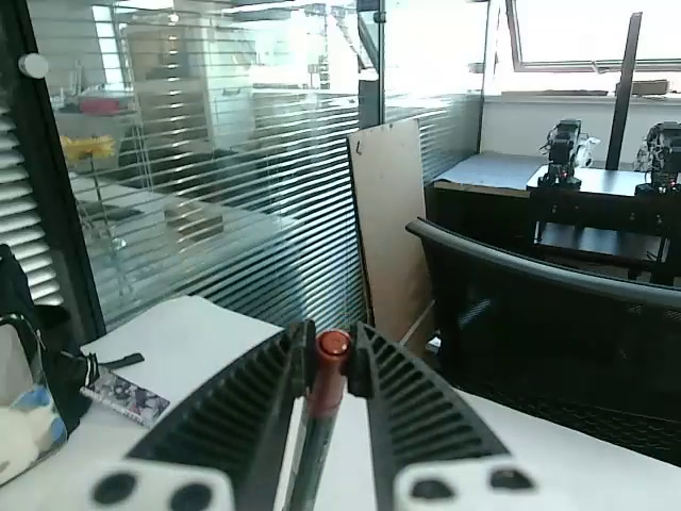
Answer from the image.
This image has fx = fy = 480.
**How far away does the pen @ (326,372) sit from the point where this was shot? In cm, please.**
12.7 cm

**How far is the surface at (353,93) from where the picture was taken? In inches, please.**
56.8 in

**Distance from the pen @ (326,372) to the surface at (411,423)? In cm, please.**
3.8 cm

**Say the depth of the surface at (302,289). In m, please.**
1.368 m

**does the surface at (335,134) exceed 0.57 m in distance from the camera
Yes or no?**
Yes

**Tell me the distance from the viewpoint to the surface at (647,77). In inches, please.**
82.5 in

